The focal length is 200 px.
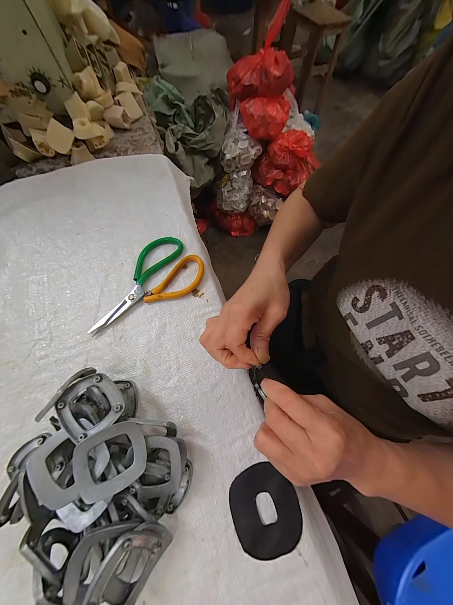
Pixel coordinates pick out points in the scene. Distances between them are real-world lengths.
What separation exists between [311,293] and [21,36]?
2.090ft

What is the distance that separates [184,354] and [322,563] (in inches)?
10.68

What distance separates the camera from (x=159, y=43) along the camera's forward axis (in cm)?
84.6

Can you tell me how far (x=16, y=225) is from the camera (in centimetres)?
36.3

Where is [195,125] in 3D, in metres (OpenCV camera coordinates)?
(-0.142, -0.800, 0.920)

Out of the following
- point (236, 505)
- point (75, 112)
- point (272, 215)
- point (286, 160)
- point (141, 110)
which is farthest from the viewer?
point (272, 215)

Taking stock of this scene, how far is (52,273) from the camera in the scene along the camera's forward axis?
337mm

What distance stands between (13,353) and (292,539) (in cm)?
42.5

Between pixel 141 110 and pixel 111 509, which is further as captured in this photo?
pixel 141 110

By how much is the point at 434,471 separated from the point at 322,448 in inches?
4.93

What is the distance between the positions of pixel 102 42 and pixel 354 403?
937mm

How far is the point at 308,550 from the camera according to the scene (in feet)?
0.721

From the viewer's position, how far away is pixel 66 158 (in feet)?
1.384

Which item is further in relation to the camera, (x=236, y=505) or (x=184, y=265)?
(x=184, y=265)

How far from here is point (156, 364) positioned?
28.9 centimetres

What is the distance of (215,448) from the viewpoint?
25.2 cm

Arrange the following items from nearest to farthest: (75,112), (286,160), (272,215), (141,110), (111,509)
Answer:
(111,509) < (75,112) < (141,110) < (286,160) < (272,215)

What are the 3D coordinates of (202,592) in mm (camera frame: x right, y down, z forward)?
(-25, 300, 211)

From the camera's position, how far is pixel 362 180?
215 millimetres

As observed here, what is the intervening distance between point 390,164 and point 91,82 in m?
0.553

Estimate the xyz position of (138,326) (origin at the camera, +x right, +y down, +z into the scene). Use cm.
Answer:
(-13.3, 3.6, 30.8)

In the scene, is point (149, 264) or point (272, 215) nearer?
point (149, 264)

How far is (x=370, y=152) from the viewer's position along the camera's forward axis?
0.203m
